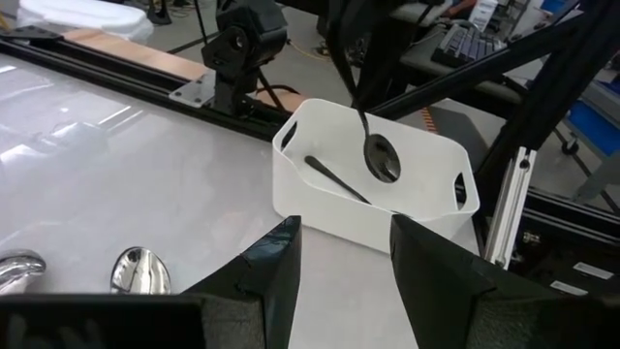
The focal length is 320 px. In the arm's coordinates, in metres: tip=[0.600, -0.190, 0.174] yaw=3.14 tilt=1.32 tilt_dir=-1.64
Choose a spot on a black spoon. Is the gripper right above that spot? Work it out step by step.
Black spoon: at (376, 145)
Where the gripper would land: below the image
Gap right in the image: about 0.090 m
Gap up in the image: about 0.255 m
Image right, in the arm's axes = (cos(yaw), sin(yaw)) = (cos(3.14), sin(3.14)) = (-1.000, 0.002)
Image up, in the arm's axes = (-sin(yaw), cos(yaw)) = (-0.002, -1.000)
Move = gap right * image right + gap up * image up = 0.090 * (-1.000, 0.002) + 0.255 * (-0.002, -1.000) = (-0.091, -0.255) m
Target = tip + move = (0.600, -0.190) + (-0.091, -0.255) = (0.509, -0.445) m
Distance to move = sqrt((-0.091)^2 + (-0.255)^2) = 0.271 m
Lined up (within 0.02 m)? 0.271 >= 0.02, so no
